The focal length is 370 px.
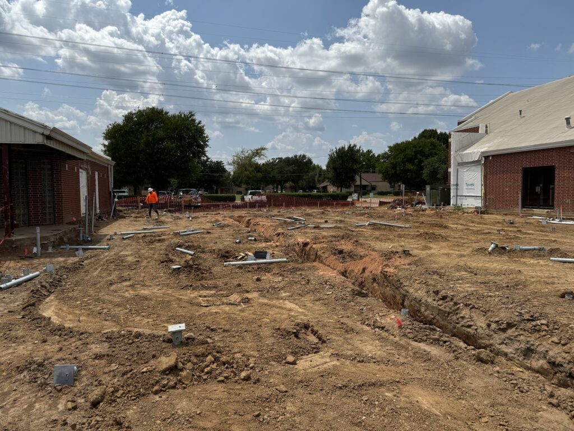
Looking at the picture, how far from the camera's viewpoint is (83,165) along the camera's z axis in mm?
18344

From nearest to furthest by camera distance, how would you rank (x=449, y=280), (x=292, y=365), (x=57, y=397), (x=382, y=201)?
(x=57, y=397) → (x=292, y=365) → (x=449, y=280) → (x=382, y=201)

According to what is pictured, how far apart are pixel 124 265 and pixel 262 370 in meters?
6.45

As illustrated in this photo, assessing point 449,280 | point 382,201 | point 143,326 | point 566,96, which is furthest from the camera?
point 382,201

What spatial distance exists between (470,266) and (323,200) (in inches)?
984

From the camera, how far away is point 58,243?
11344 mm

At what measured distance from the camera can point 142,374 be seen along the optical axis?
3.53 metres

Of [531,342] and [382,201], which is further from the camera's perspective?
[382,201]

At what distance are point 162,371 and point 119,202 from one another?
30.6 m

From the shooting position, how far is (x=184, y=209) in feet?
97.5

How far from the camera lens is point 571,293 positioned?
530 centimetres

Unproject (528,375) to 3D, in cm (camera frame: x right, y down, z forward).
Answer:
(249, 165, 386)

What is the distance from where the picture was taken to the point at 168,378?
3.51 meters

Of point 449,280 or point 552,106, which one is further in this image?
point 552,106

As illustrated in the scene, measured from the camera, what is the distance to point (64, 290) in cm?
683

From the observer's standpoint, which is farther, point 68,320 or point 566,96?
point 566,96

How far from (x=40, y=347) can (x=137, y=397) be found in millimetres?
1850

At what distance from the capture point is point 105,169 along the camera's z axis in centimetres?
2478

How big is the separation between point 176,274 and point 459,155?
2257cm

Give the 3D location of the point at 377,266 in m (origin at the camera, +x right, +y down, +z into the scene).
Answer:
(1.82, 1.03, 7.52)

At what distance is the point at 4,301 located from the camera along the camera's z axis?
6016 millimetres

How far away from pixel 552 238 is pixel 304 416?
12.1 metres

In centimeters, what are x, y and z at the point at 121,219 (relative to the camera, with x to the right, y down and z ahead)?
(-981, 22, 2214)
